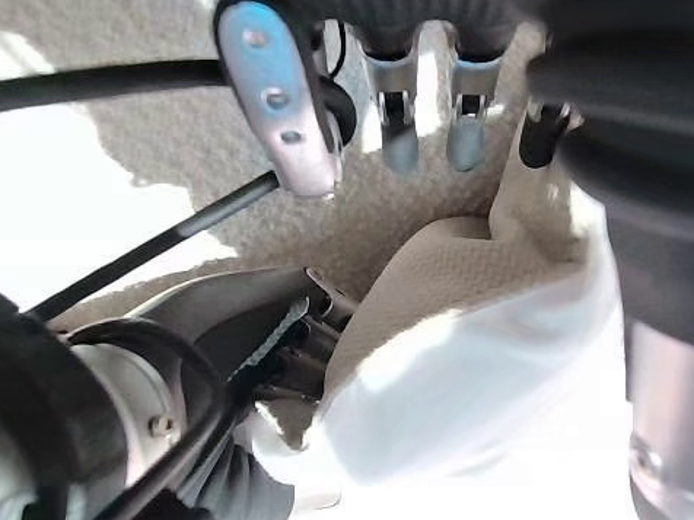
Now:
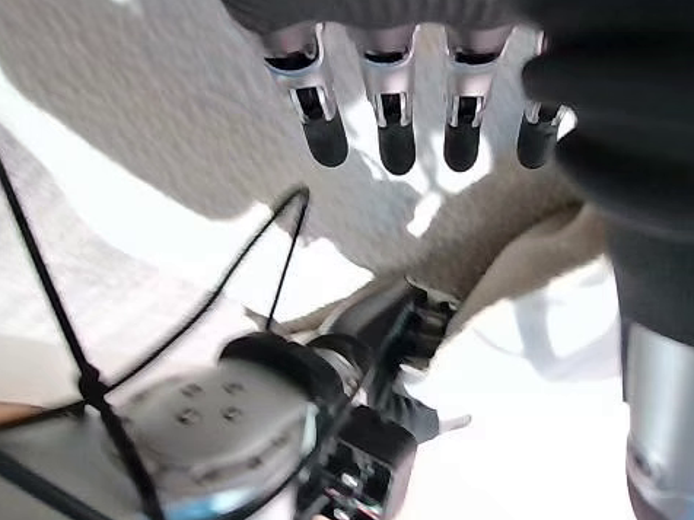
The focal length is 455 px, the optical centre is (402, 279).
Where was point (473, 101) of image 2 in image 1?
on the gripper
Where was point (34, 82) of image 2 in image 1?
out of view
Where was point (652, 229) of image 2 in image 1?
on the gripper
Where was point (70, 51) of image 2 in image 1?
out of view
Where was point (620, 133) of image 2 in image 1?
on the gripper
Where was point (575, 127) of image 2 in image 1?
on the gripper
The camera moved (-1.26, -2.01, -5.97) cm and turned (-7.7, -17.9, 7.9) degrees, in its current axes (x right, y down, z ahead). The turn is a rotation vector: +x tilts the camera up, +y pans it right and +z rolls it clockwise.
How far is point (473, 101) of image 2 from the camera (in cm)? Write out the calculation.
Match in image 1: it moves with the camera, so can't triangulate
Depth by eye ≈ 16.5 cm
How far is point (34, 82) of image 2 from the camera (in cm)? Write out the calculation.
Match in image 1: out of view, so can't triangulate
Depth by eye ≈ 26.4 cm
